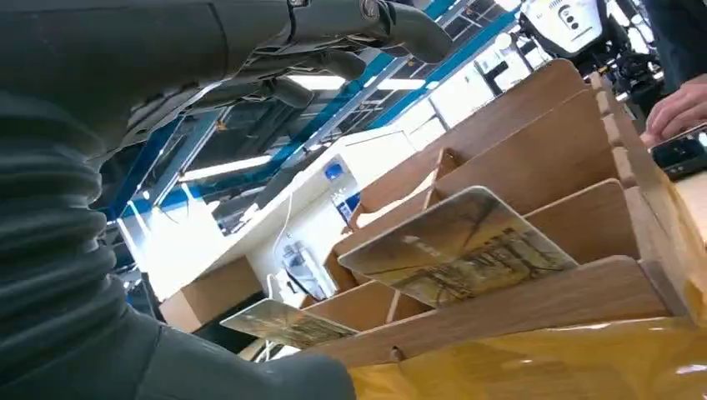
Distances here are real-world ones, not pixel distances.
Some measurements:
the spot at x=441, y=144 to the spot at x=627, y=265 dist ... 19 centimeters
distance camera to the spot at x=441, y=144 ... 28 centimeters
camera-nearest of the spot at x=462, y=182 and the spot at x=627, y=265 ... the spot at x=627, y=265
